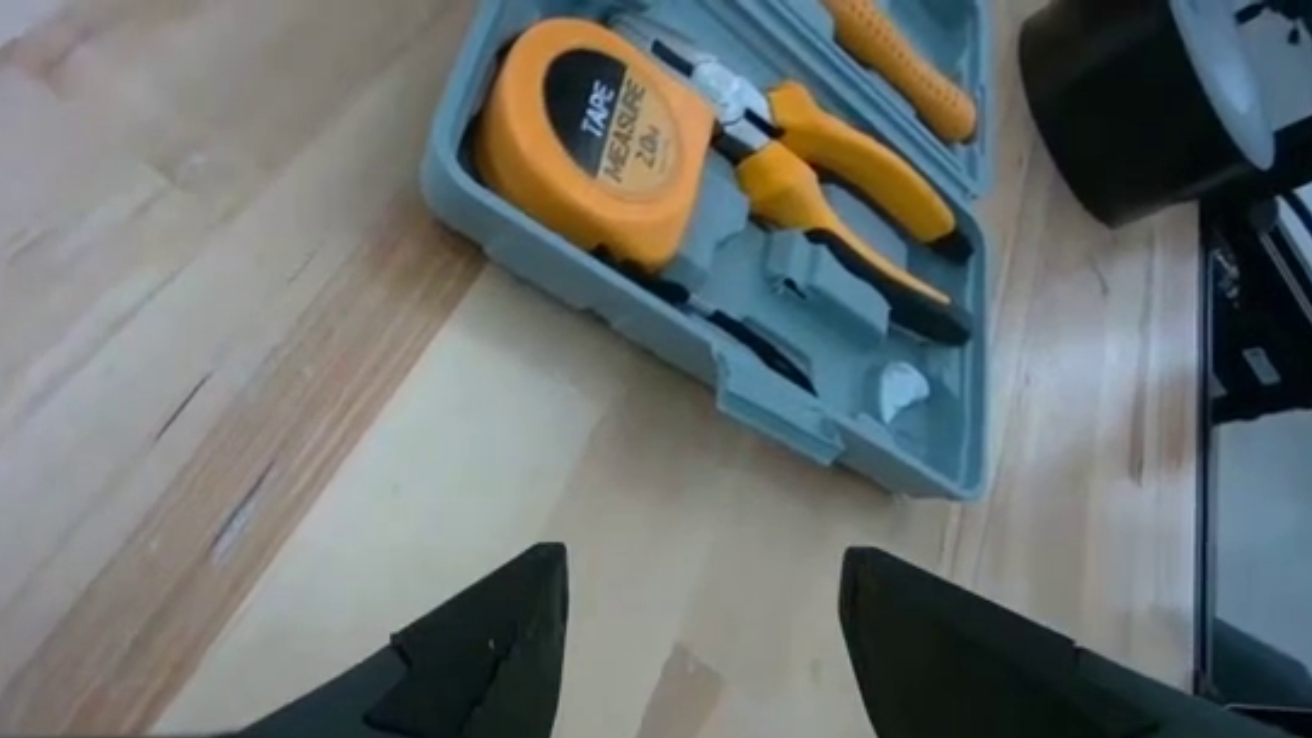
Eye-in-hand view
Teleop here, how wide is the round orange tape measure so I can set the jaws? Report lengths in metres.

0.057 metres

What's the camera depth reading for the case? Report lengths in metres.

0.243 metres

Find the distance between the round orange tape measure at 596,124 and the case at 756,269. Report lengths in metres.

0.073 metres

